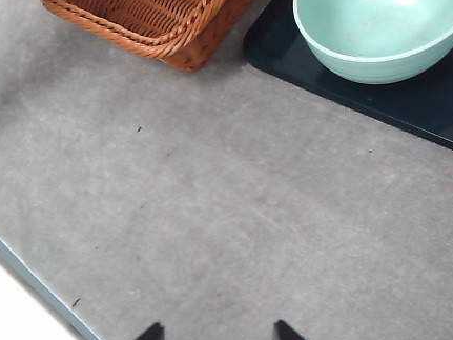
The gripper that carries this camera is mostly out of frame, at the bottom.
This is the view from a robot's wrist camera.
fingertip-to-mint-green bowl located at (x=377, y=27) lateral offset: 126 mm right
